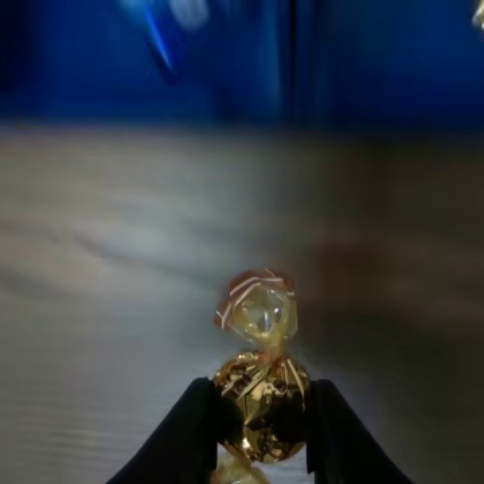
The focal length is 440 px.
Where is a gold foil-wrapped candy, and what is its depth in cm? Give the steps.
Position in the image: (260, 381)
Endpoints: (223, 367), (300, 367)
Size in pixels = 300 − 223 = 77 px
True size ≈ 1.6 cm
Depth = focal length × true size ÷ size in pixels = 440 × 1.6 ÷ 77 = 9.1 cm
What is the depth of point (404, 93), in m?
0.152
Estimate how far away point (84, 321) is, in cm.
16.4
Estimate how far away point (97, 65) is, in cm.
15.6
